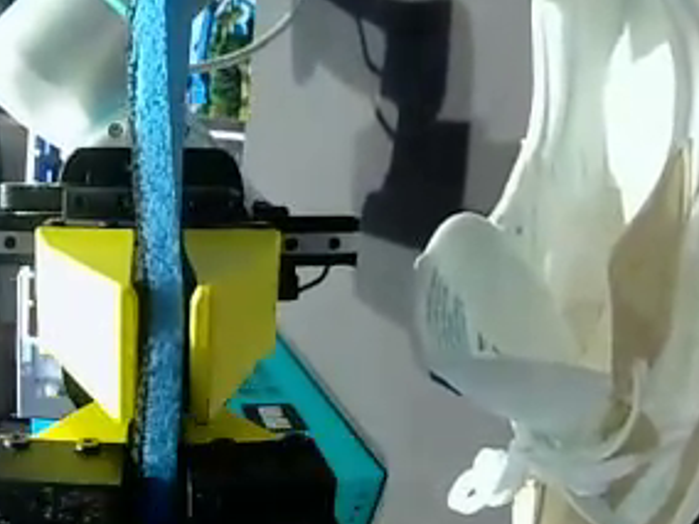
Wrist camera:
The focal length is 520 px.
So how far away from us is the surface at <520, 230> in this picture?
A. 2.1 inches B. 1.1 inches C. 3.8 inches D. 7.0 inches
D.
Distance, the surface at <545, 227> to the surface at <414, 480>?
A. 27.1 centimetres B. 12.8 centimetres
A.
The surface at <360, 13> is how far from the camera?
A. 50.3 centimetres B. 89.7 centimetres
A.
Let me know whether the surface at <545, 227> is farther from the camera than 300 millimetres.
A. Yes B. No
B.
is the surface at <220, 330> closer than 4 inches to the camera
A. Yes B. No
A.
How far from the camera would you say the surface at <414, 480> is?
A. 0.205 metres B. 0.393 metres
B.
